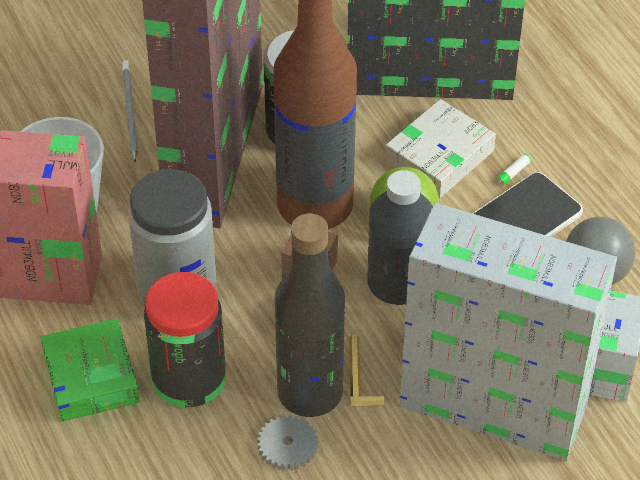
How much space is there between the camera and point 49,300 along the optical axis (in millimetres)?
1717

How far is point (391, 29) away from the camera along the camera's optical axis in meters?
1.816

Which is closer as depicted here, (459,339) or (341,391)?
(459,339)

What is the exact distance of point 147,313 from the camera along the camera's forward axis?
156.6 centimetres

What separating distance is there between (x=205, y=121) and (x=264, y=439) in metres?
0.294

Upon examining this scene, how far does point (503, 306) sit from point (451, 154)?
0.354m

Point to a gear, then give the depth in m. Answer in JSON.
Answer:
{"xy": [291, 452], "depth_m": 1.604}

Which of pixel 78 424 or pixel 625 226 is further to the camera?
pixel 625 226

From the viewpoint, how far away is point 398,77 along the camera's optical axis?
6.129 feet

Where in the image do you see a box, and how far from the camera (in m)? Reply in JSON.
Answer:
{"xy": [90, 369], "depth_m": 1.636}

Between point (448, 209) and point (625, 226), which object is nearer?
point (448, 209)

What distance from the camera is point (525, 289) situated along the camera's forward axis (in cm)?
145.4

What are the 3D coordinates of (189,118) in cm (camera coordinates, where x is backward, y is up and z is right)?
(-166.1, 11.1, -11.9)

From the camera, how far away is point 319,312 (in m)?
1.525

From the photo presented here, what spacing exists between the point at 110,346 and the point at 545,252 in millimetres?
421

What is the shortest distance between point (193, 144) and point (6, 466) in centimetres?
34.0

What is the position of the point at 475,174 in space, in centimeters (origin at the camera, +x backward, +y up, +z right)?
(-182.2, 6.6, 15.6)

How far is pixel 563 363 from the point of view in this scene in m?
1.504

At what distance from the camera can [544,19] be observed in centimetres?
196.4
